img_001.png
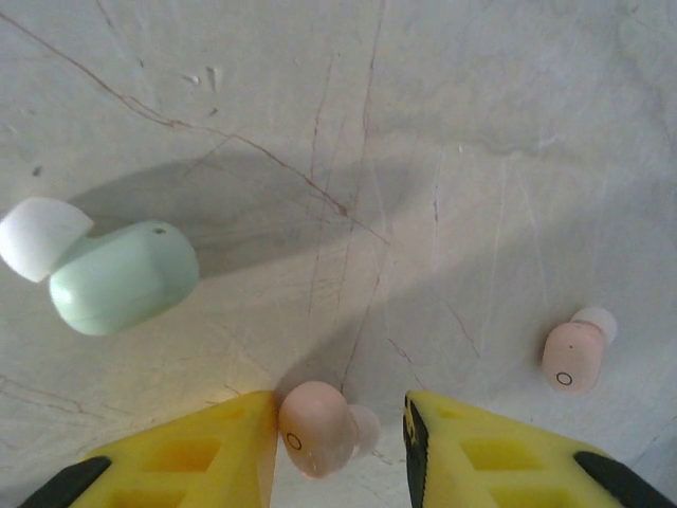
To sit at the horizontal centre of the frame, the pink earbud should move left.
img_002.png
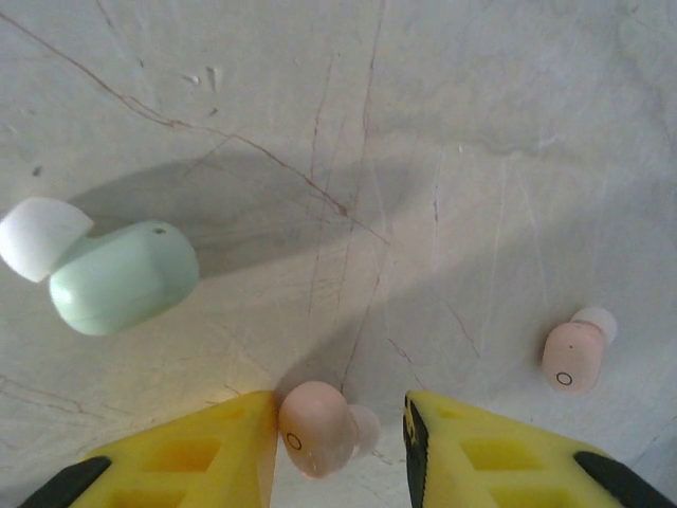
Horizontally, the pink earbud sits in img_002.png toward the right.
